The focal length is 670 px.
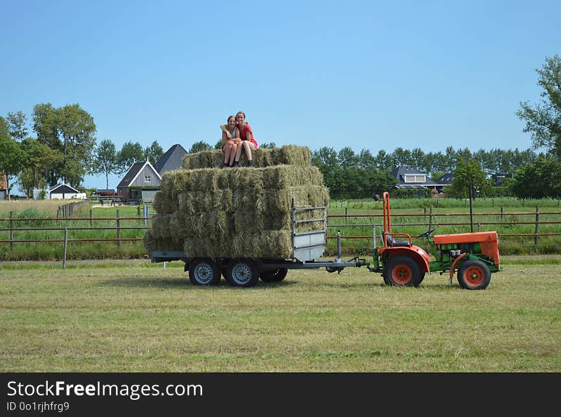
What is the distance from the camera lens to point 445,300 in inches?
493

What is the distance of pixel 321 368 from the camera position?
754 cm

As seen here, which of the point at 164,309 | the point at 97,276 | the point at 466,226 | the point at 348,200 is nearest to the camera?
the point at 164,309

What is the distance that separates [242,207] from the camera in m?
15.0

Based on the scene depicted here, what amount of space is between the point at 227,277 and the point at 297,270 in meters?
4.18

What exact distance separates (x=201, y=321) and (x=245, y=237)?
14.3 feet

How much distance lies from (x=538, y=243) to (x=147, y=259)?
13578mm

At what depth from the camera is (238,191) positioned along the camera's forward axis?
1508 centimetres

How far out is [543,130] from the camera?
49.9 meters

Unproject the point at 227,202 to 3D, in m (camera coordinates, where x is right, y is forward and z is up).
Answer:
(-1.20, 15.12, 0.13)

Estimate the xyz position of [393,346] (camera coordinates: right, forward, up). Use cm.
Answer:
(144, 853, -176)

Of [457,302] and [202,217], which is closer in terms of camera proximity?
[457,302]

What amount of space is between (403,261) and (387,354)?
6.39 metres

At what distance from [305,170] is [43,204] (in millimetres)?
47809

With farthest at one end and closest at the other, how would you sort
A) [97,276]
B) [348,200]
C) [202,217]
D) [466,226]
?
[348,200], [466,226], [97,276], [202,217]

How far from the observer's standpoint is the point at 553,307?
11531 mm

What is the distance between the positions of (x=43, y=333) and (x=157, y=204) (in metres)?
6.37

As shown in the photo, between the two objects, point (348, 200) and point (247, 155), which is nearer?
point (247, 155)

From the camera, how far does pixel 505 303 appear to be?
39.5 ft

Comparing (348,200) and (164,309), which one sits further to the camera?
(348,200)

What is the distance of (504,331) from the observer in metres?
9.41

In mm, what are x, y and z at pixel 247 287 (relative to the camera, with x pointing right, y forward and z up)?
(-767, 15352, -1812)

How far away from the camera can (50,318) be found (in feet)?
36.6
